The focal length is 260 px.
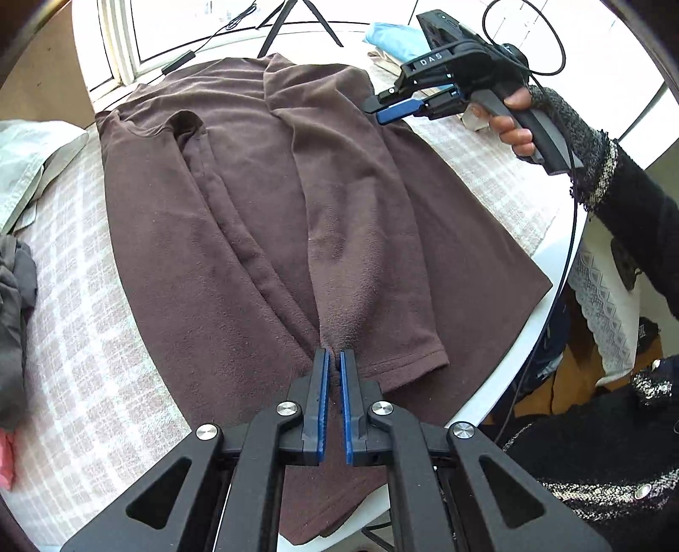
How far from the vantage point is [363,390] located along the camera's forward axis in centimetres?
9.1

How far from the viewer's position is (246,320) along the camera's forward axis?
0.146m

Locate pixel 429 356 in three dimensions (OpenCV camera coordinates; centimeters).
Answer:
(6.2, 4.6, 16.0)

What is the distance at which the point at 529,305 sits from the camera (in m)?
0.200

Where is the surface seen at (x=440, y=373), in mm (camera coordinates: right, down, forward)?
(74, 62, 167)

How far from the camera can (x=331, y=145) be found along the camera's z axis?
8.17 inches

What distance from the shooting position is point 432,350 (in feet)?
0.533

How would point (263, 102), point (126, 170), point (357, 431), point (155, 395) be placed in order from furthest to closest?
point (263, 102) > point (126, 170) > point (155, 395) > point (357, 431)

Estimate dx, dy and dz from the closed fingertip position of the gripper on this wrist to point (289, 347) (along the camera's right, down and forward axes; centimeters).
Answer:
(-2.6, 0.0, 1.5)

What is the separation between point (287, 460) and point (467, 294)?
184 millimetres

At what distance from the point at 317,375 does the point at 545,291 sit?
0.816 feet

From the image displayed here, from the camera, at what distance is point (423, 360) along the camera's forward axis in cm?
15.8

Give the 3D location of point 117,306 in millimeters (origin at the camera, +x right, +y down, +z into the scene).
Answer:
(-161, 15, 144)

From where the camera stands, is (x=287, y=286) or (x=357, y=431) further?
(x=287, y=286)

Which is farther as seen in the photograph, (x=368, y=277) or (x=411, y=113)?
(x=411, y=113)

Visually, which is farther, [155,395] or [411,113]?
[411,113]

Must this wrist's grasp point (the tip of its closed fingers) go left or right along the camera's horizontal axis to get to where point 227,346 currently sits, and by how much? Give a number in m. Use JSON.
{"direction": "left", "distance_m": 0.062}

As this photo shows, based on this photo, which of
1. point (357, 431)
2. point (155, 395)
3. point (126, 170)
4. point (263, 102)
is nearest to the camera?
point (357, 431)

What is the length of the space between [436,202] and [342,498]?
24.9 centimetres

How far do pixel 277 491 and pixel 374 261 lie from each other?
0.143 metres

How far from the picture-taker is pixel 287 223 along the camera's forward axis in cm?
18.6

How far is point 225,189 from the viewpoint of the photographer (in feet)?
0.588

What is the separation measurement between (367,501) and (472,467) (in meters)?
0.127

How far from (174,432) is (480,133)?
486mm

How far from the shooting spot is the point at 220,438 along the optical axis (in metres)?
0.062

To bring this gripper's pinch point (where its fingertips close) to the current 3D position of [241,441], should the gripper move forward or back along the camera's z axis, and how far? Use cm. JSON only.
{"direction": "back", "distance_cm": 6.5}

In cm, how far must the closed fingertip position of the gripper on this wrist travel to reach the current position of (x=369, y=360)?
3.3
